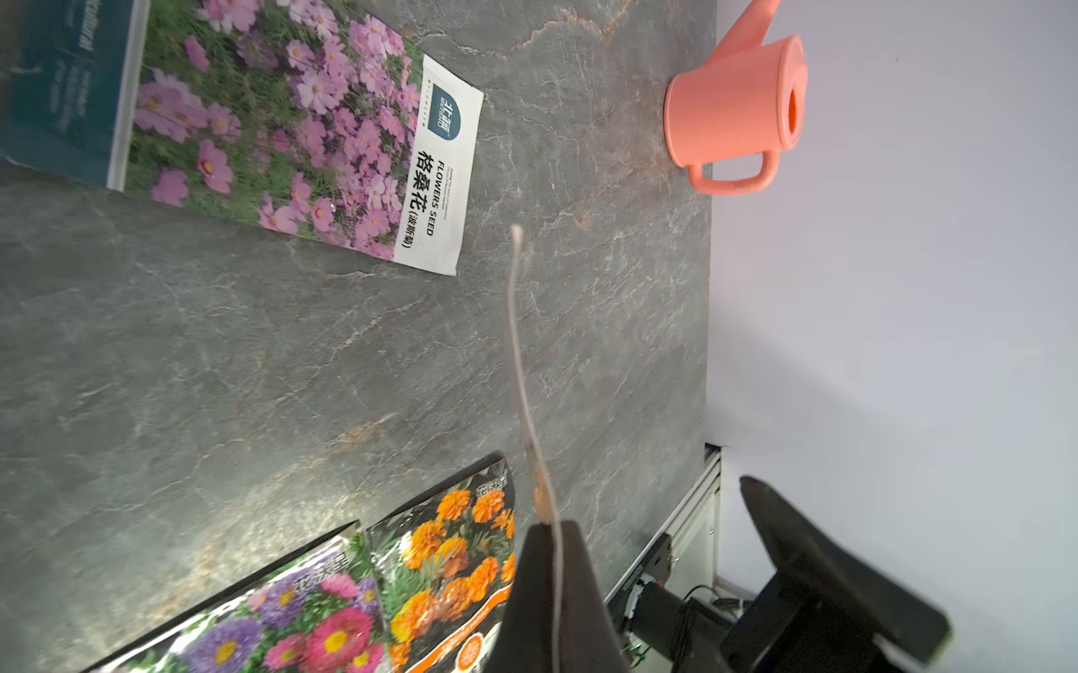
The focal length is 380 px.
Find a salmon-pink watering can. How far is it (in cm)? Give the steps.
Pixel: (735, 104)
Opposite edges: (705, 61), (792, 148)
Size in pixels = √((792 - 705)² + (148 - 61)²) = 123 px
Physical size ≈ 12.5 cm
Depth = focal length · physical size / size in pixels = 380 · 12.5 / 123 = 38.6 cm
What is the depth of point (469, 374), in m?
0.266
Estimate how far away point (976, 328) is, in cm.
45.5
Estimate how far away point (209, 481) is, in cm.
16.9
